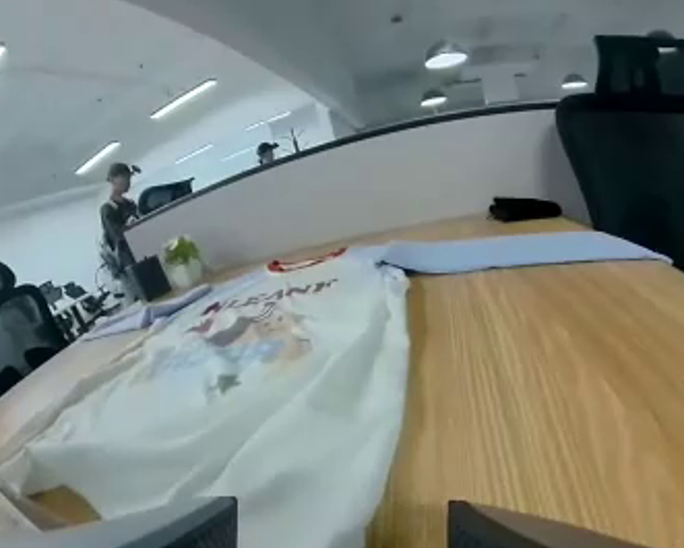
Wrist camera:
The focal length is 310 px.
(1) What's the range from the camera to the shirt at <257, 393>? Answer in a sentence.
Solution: It's about 0.228 m away.
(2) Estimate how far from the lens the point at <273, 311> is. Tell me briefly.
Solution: Depth: 0.406 m.
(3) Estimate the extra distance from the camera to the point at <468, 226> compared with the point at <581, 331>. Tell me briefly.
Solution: About 0.444 m.
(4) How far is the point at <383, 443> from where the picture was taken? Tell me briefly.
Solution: Around 0.153 m.
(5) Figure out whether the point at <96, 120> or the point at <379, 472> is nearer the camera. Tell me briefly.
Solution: Going with the point at <379, 472>.
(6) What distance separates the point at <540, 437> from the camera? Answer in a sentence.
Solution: Its depth is about 0.133 m.
